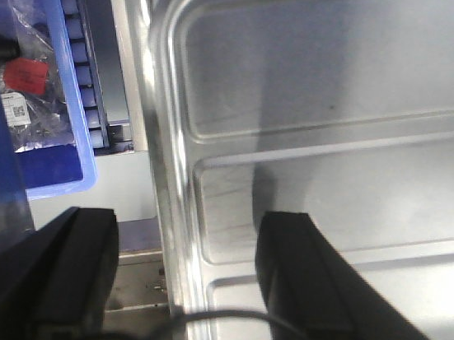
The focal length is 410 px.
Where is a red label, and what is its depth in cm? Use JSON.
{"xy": [30, 81], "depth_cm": 66.1}
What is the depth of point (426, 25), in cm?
11.0
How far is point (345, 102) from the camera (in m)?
0.116
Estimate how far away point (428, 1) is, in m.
0.108
